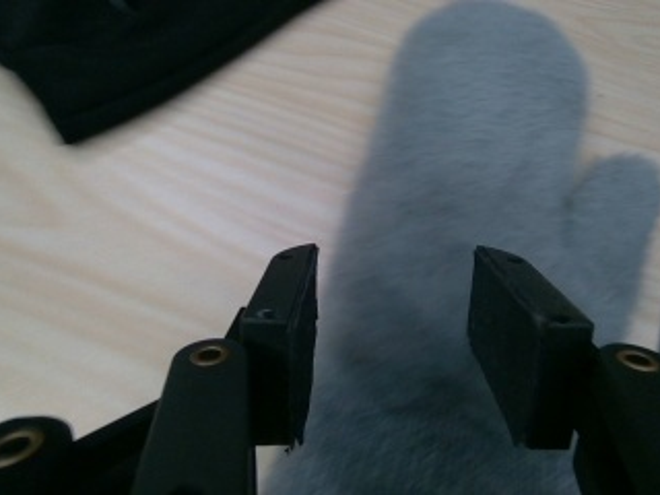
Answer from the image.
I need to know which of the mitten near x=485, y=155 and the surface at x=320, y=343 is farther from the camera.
mitten near x=485, y=155
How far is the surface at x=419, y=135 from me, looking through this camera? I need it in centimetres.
18.5
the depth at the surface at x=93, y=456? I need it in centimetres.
6.3
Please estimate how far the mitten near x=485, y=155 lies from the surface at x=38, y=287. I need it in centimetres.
17.5
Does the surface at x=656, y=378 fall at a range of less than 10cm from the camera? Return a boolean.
True
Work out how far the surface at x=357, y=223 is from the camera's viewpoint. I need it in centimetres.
17.0
